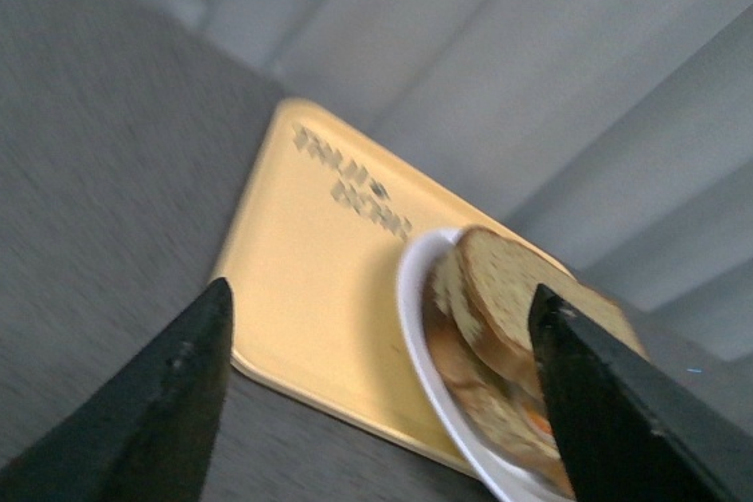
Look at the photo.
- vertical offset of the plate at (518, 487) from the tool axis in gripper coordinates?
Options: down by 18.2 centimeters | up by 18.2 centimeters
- down by 18.2 centimeters
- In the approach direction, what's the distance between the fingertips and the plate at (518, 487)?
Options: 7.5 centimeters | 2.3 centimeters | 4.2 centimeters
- 7.5 centimeters
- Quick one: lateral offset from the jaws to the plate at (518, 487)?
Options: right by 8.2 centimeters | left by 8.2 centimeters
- right by 8.2 centimeters
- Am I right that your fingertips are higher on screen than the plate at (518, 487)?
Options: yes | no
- yes
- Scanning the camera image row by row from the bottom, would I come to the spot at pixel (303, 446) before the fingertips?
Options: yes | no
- yes
